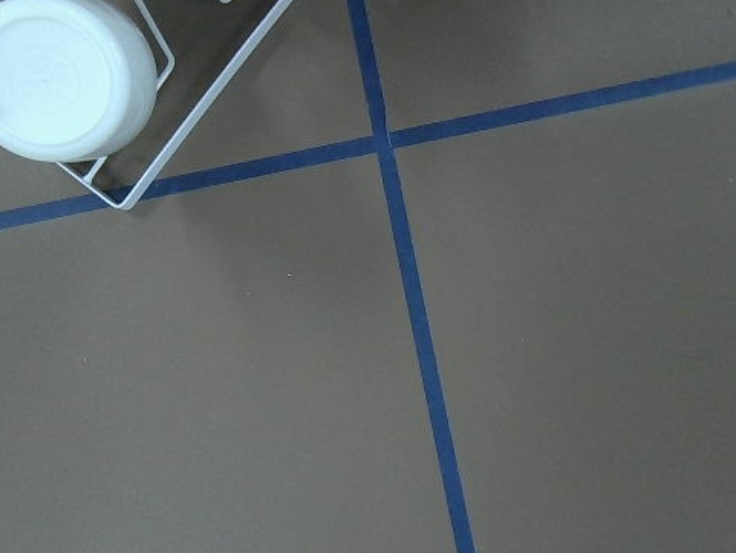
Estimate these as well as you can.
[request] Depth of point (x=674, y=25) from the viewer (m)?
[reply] It's roughly 0.407 meters from the lens.
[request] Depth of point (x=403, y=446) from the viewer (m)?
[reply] It's roughly 0.401 meters from the lens.
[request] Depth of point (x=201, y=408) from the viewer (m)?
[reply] It's roughly 0.400 meters from the lens.
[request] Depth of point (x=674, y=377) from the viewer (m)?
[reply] It's roughly 0.403 meters from the lens.
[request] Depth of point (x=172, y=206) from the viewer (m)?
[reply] It's roughly 0.402 meters from the lens.
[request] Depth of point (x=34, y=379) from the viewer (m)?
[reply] It's roughly 0.399 meters from the lens.
